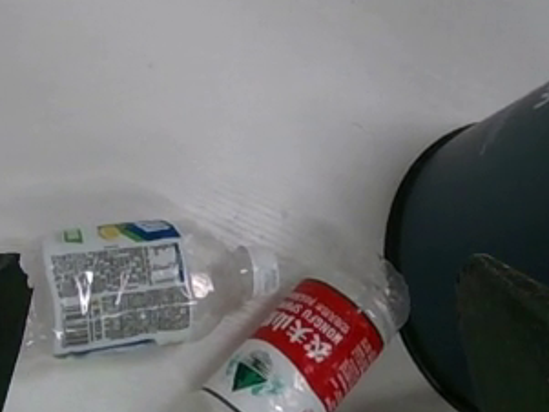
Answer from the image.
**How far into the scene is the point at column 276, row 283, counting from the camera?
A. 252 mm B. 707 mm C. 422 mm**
C. 422 mm

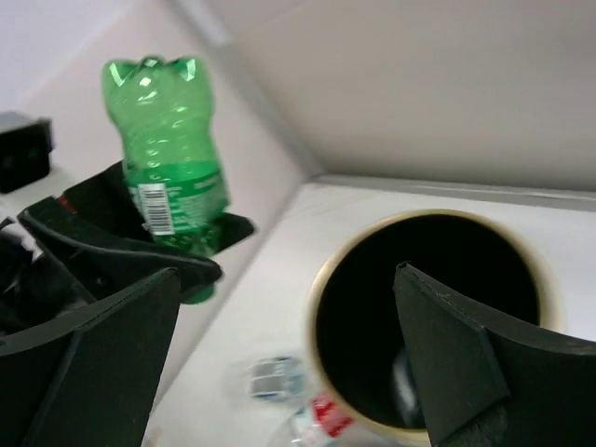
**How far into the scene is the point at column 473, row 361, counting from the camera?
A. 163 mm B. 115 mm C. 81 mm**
C. 81 mm

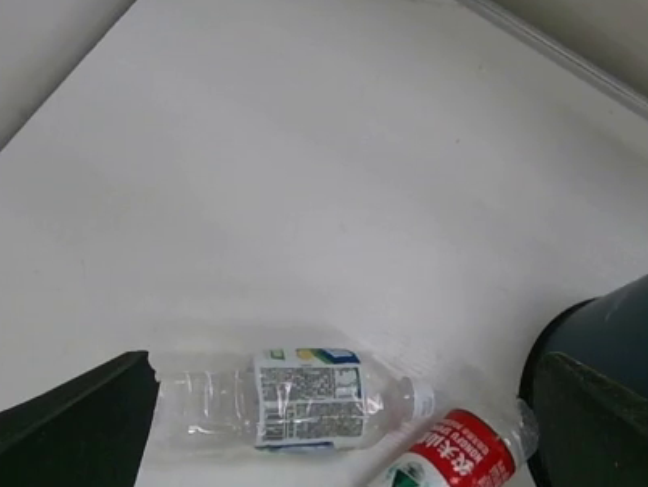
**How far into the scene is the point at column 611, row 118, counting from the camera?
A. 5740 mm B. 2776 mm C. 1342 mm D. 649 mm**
D. 649 mm

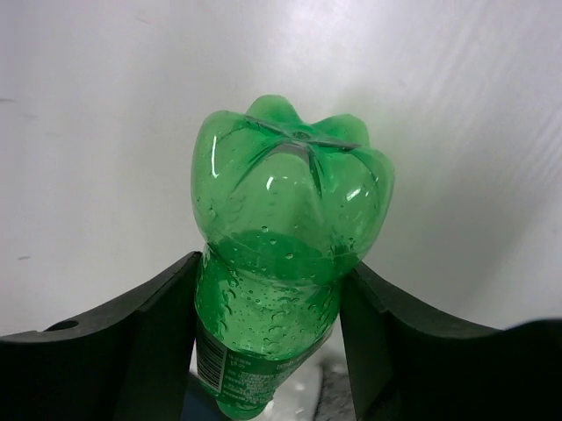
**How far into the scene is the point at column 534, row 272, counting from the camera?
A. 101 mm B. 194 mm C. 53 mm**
B. 194 mm

